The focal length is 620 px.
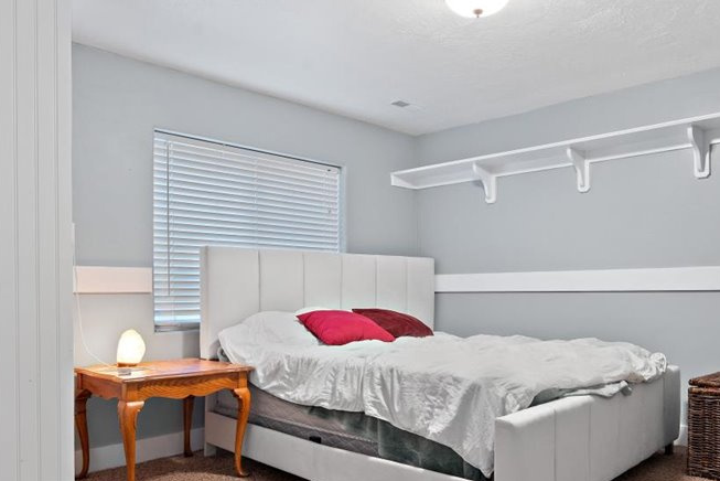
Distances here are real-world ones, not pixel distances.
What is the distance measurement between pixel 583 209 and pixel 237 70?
2.37 meters

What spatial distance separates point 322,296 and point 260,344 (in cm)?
82

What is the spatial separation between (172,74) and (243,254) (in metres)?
1.13

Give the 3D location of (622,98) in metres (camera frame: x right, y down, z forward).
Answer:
(1.72, -0.91, 4.01)

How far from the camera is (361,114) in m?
4.70

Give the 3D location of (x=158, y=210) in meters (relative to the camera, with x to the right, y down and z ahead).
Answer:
(-1.16, -0.16, 3.75)

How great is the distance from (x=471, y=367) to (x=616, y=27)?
1.90m

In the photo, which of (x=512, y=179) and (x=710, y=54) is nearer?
(x=710, y=54)

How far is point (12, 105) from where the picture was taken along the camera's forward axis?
107 inches

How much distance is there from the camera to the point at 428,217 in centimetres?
511

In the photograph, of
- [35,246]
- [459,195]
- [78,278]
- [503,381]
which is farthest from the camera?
[459,195]

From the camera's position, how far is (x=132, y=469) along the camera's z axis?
280 cm

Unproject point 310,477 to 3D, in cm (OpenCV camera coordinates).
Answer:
(-23, 111, 286)

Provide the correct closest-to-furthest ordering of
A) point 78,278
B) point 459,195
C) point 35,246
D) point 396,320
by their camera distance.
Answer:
1. point 35,246
2. point 78,278
3. point 396,320
4. point 459,195

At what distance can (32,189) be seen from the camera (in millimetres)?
2731

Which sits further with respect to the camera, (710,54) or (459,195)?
(459,195)

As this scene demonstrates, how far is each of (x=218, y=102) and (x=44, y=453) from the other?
7.53ft

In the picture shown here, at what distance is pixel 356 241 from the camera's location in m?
4.74

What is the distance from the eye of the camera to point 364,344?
11.0 feet

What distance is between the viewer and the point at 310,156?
178 inches

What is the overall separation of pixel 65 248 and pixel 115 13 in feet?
3.80

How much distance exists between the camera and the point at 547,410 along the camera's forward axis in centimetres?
219

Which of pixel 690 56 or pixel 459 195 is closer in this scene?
pixel 690 56
